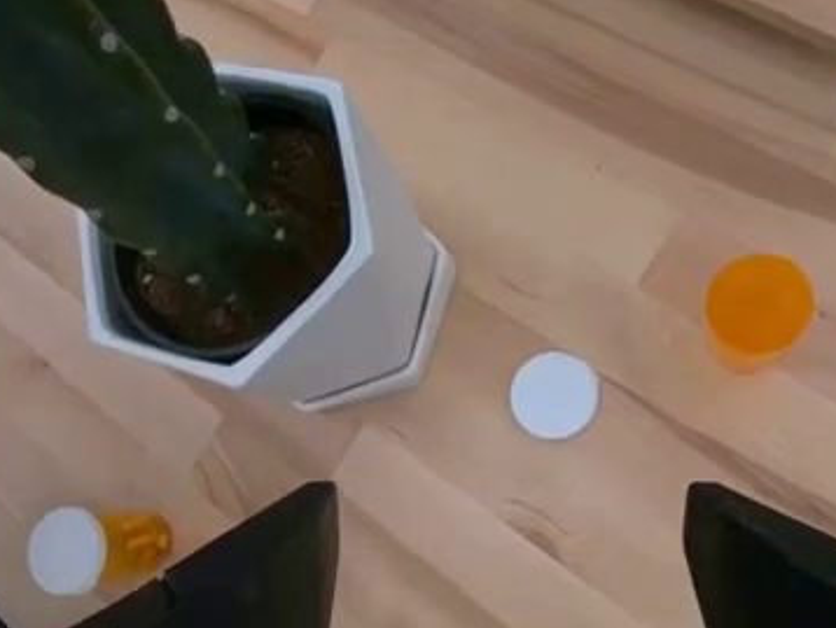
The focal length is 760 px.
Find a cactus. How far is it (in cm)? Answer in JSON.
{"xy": [31, 40], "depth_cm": 16.3}
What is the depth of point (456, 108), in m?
0.433
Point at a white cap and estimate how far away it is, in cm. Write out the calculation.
Location: (68, 540)
Edges: (67, 507), (67, 594)
Size in pixels = 594 - 507 = 87 px
True size ≈ 4.4 cm
Depth = focal length · true size / size in pixels = 760 · 4.4 / 87 = 38.4 cm
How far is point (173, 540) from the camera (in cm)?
45.0
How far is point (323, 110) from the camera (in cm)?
30.5
